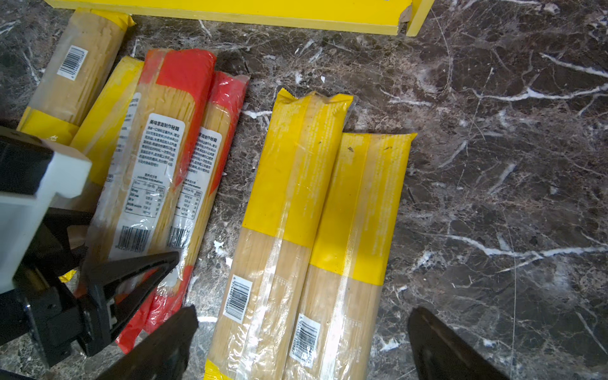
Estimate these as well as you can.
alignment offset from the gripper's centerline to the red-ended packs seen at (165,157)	left: 13 cm / up: 3 cm
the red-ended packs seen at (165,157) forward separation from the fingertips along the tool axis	14 cm
